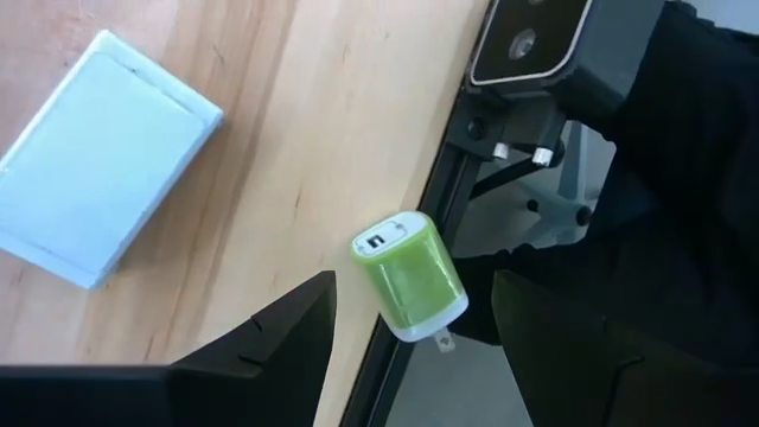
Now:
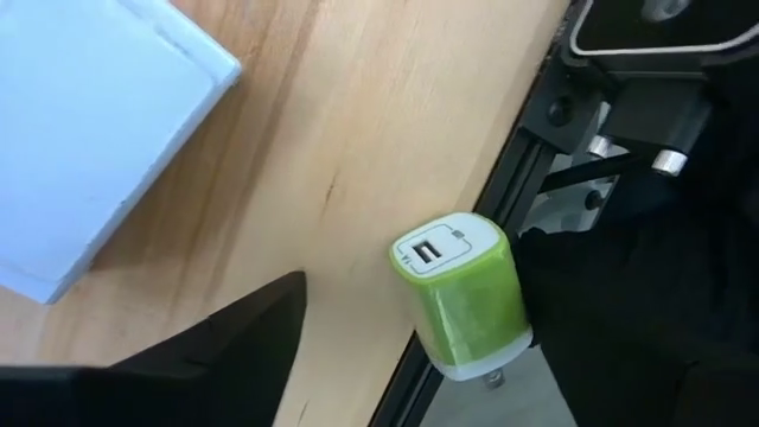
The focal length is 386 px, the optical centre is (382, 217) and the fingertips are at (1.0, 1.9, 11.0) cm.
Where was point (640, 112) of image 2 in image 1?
[523, 122]
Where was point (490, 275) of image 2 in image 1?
[420, 248]
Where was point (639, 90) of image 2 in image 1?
[520, 107]
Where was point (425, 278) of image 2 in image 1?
[371, 257]
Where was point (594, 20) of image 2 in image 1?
[483, 60]
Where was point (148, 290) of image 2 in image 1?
[161, 285]
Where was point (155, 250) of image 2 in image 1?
[165, 253]
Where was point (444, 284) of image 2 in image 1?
[386, 261]
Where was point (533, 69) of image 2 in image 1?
[450, 98]
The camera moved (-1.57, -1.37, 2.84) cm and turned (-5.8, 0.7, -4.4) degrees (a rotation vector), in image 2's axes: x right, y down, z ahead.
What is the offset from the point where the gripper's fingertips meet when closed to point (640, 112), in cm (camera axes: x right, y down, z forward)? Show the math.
Same point in image 1: (523, 122)
Lens distortion: small
With the camera's turn undone = (523, 122) rotated by (5.8, -0.7, 4.4) degrees = (530, 91)
Disparity in x = 530 - 640 = -110 px
Pixels from centre = 530 - 382 = 148 px
Depth = (focal length * move right - pixels from centre * move ahead) / disparity = (386 * (-1.57) - 148 * 2.84) / (-110) = (-606.02 - 420.32) / (-110) = -1026.34 / (-110) = 9.3 cm
Right of the camera ≈ 6.4 cm
Down from the camera ≈ -2.6 cm
From the fingertips = (right, down, depth) - fingertips = (6.4, -2.6, 9.3) - (1.0, 1.9, 11.0) = (5.4, -4.5, -1.7) cm
Between the fingers? no
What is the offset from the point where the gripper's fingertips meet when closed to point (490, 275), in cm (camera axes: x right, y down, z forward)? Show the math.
Same point in image 1: (420, 248)
Lens distortion: small
With the camera's turn undone = (420, 248) rotated by (5.8, -0.7, 4.4) degrees = (414, 212)
Disparity in x = 414 - 490 = -76 px
Pixels from centre = 414 - 382 = 32 px
Depth = (focal length * move right - pixels from centre * move ahead) / disparity = (386 * (-1.57) - 32 * 2.84) / (-76) = (-606.02 - 90.88) / (-76) = -696.9 / (-76) = 9.2 cm
Right of the camera = (x - centre x) * depth / focal length = (490 - 382) * 9.2 / 386 = 2.6 cm
Down from the camera = (y - centre y) * depth / focal length = (275 - 217) * 9.2 / 386 = 1.4 cm
From the fingertips = (right, down, depth) - fingertips = (2.6, 1.4, 9.2) - (1.0, 1.9, 11.0) = (1.6, -0.5, -1.8) cm
Between the fingers? maybe
